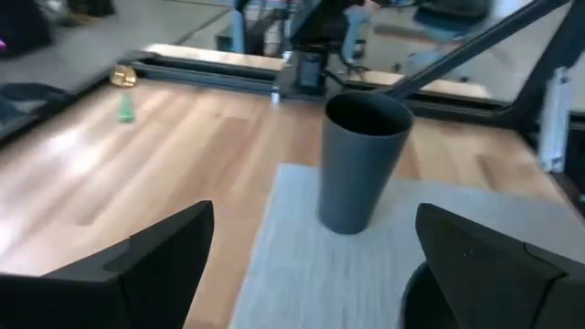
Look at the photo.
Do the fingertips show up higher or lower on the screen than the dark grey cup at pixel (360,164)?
lower
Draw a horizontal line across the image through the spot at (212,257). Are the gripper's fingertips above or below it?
above
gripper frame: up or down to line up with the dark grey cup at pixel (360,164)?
down
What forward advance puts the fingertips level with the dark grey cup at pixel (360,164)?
approximately 5.3 in
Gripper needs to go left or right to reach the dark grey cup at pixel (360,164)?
right
